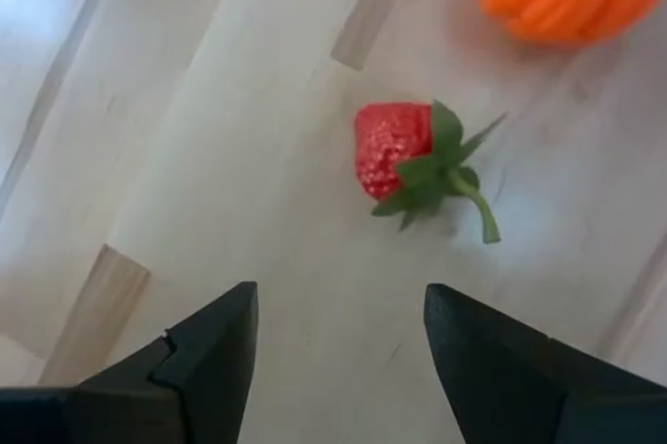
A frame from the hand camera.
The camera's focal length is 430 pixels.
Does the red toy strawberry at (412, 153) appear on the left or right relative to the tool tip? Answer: Right
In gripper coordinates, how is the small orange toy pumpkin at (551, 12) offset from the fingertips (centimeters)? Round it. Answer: 5 centimeters to the right; 7 centimeters up; 2 centimeters forward
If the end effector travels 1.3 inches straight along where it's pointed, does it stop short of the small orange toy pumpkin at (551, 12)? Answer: No
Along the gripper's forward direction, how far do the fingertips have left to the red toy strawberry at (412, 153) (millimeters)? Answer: About 16 millimeters
